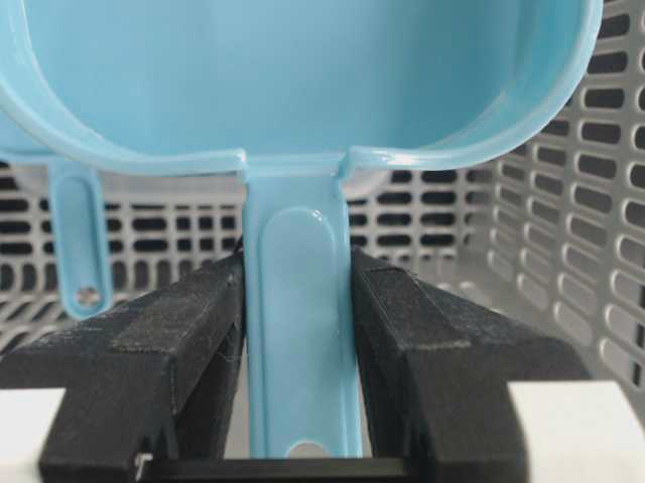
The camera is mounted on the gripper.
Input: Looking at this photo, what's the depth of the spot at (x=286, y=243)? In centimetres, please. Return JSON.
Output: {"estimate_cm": 14.4}
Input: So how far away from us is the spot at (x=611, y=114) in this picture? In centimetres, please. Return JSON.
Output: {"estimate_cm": 29.7}
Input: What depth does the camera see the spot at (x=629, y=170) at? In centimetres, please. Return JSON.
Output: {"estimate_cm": 28.7}
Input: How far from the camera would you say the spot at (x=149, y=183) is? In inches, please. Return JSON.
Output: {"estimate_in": 13.3}
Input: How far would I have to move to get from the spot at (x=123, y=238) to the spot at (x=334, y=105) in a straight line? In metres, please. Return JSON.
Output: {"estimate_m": 0.274}
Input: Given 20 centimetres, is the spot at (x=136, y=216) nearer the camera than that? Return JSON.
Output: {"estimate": false}
